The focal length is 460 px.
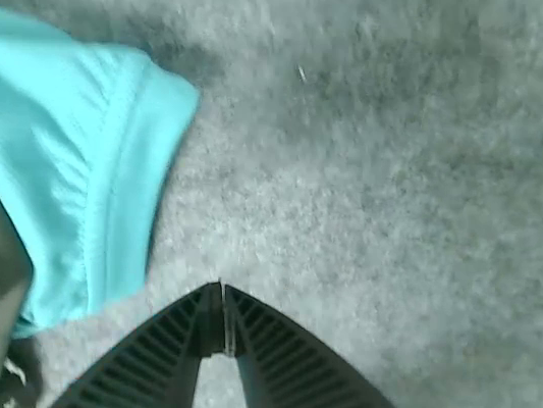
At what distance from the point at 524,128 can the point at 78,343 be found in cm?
20.4

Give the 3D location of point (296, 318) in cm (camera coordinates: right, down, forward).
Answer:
(1.1, 5.0, 19.9)

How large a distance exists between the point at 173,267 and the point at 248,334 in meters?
0.09

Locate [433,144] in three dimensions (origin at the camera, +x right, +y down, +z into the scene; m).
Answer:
(0.062, -0.023, 0.181)

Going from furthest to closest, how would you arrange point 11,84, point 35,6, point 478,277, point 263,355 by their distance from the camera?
point 478,277 → point 35,6 → point 11,84 → point 263,355

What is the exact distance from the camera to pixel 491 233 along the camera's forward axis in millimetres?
192

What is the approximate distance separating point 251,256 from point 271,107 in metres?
0.06

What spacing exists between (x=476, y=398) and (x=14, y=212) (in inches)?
8.18

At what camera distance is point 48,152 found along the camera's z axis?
0.14 meters

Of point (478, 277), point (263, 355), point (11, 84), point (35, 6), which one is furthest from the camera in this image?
point (478, 277)

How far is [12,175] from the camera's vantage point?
132mm

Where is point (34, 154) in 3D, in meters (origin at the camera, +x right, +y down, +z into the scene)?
(-0.071, -0.015, 0.135)

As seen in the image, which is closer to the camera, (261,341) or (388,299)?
(261,341)

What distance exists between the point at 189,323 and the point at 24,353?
0.448ft

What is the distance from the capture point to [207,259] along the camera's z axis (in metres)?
0.19

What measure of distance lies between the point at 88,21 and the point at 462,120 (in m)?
0.14

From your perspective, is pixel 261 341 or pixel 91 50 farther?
pixel 91 50

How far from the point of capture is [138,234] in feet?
0.56

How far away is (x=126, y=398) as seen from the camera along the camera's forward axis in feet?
0.28

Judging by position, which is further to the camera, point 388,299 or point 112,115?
point 388,299

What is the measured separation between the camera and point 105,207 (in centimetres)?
15.2

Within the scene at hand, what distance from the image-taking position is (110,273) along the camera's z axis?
0.17m

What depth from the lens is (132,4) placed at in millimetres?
163
